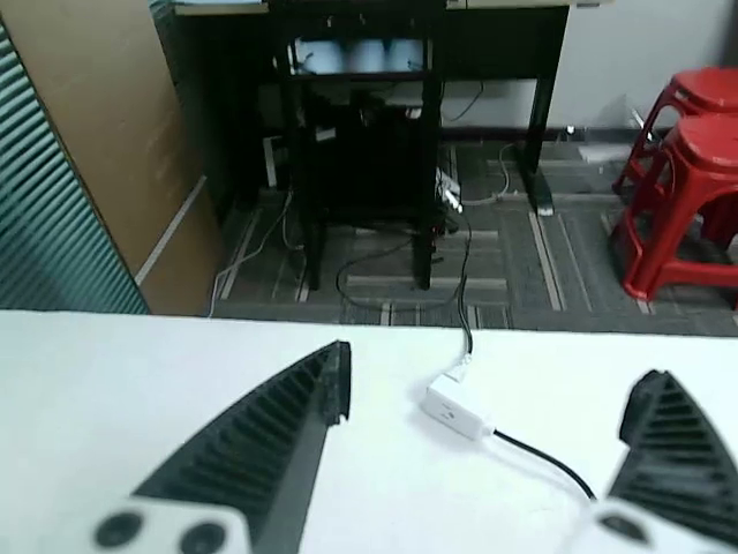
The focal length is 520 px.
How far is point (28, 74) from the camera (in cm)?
88.2
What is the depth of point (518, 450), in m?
0.380
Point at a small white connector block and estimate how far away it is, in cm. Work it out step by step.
Position in the image: (450, 403)
Opposite edges: (427, 388), (490, 427)
Span in pixels = √((490 − 427)² + (427 − 388)²) = 74 px
Actual span ≈ 5.2 cm
Depth = focal length × actual span / span in pixels = 520 × 5.2 / 74 = 36.5 cm
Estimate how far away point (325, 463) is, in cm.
38.2
